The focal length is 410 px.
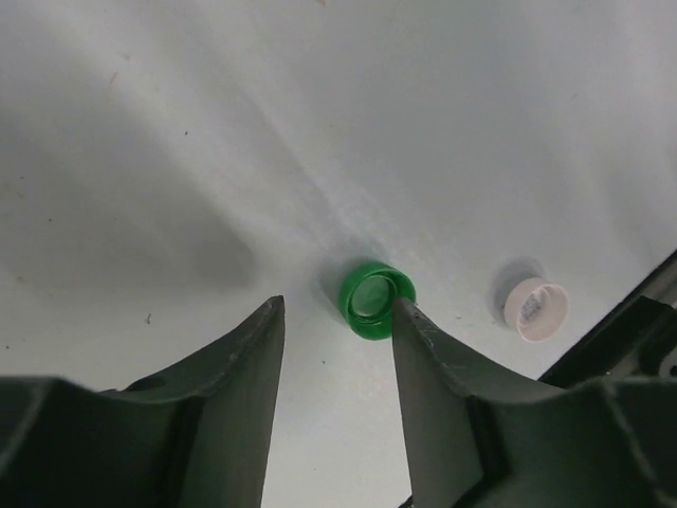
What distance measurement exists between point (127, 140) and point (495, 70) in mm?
139

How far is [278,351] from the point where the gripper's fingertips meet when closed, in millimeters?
27

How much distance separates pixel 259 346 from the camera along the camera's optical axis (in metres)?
0.10

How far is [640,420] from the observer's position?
0.106 feet

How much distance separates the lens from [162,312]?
149mm

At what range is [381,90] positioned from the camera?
15.1 cm

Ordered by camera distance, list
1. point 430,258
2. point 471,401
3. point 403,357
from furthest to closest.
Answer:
point 430,258, point 403,357, point 471,401

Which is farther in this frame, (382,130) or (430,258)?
(430,258)

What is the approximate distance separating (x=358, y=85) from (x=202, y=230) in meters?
0.08

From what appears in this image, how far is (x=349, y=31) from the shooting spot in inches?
5.60

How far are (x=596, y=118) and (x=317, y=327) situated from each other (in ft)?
0.52

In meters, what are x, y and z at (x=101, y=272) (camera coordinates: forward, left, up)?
(0.138, 0.081, -0.005)

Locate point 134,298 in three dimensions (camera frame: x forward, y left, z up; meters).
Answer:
(0.144, 0.073, -0.015)

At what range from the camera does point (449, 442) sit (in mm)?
68

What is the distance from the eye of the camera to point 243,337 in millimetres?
106

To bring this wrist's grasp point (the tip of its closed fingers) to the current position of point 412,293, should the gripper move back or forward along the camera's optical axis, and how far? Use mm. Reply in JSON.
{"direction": "forward", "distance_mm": 20}

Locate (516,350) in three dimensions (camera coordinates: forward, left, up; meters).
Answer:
(0.213, -0.090, -0.049)

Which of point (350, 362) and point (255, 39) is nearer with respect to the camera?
point (255, 39)

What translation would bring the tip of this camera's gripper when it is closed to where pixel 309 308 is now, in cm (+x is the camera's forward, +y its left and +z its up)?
(1.8, 1.1, -0.3)

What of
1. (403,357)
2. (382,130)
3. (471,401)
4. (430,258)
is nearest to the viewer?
(471,401)

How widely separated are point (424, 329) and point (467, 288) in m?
0.09

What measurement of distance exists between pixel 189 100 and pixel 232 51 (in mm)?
21

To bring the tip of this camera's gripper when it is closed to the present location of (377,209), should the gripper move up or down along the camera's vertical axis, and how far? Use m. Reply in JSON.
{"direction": "up", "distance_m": 0.037}

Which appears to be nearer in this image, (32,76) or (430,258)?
(32,76)

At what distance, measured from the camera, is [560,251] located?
20.3 cm

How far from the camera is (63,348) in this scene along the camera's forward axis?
141 millimetres
